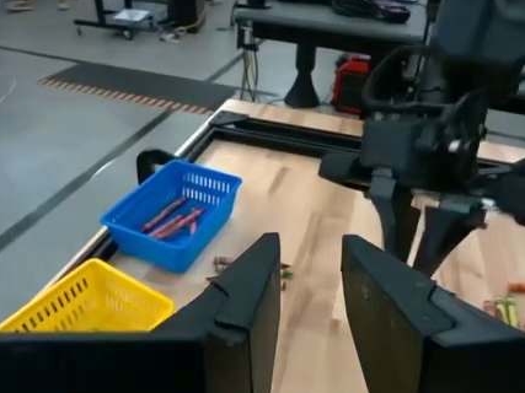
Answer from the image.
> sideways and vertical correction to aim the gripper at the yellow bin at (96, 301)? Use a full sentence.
The sideways and vertical offset from the gripper's axis to the yellow bin at (96, 301) is 19.7 centimeters to the left and 20.1 centimeters down.
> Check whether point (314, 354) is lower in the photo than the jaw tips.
Yes.
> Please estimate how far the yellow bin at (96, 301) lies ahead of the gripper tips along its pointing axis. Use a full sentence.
In the gripper's forward direction, the gap from the tips to the yellow bin at (96, 301) measures 24.6 centimeters.
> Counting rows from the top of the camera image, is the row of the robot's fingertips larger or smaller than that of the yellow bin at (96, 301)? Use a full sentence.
The row number is smaller for the robot's fingertips.
